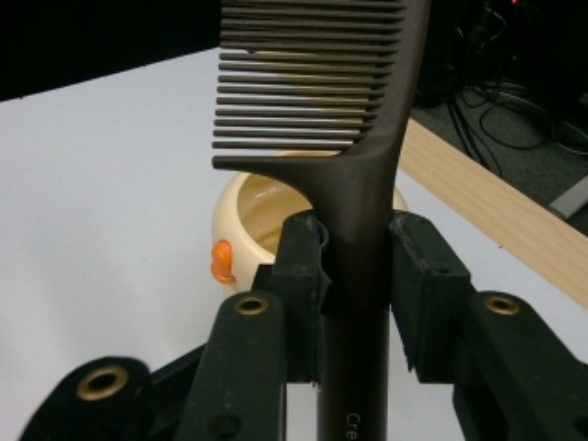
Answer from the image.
Between pixel column 526, row 85 and the comb seen at column 337, row 111, the one more in the foreground is the comb seen at column 337, row 111.
The comb seen at column 337, row 111 and pixel column 208, row 61 sit about 429 mm from each other.
The vector from pixel column 267, row 219 to pixel column 526, row 85 has a length of 1886 mm.
The z-distance from the camera to pixel column 544, row 274 is 318 mm.
Pixel column 267, row 219 has a depth from the camera of 222 mm.
The camera sees pixel column 63, row 362 at a depth of 244 mm.
distance from pixel column 285, row 90 to pixel column 70, row 410 is roughly 78 mm
The distance from the camera to pixel column 208, row 61 is 481 mm.
